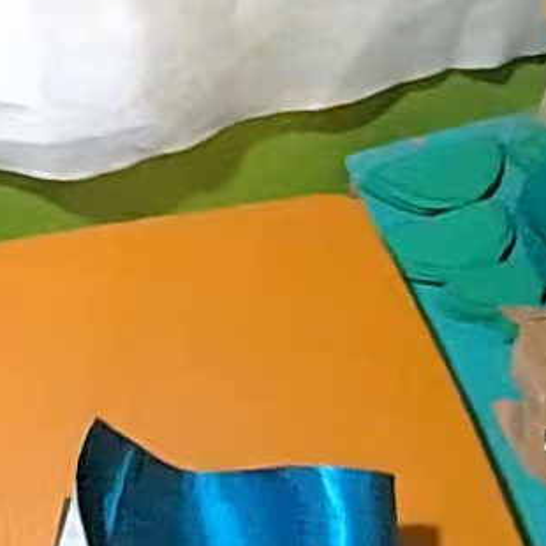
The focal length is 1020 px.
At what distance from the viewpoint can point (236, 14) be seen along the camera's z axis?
814mm

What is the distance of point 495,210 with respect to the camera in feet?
2.862

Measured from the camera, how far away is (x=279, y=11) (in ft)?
2.714

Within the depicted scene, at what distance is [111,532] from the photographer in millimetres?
511

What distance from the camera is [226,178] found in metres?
0.979

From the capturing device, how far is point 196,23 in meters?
0.804

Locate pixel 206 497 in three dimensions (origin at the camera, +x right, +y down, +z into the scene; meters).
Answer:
(-0.036, 0.121, 0.538)

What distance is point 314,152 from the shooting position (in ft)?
3.237

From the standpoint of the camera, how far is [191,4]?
2.575 ft

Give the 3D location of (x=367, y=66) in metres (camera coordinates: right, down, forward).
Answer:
(0.082, -0.180, 0.913)

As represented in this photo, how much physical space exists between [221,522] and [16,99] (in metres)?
0.432

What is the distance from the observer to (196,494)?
21.20 inches

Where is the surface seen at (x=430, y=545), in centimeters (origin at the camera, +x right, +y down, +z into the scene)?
(9.9, 17.3, 64.1)

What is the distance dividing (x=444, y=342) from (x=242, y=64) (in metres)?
0.284
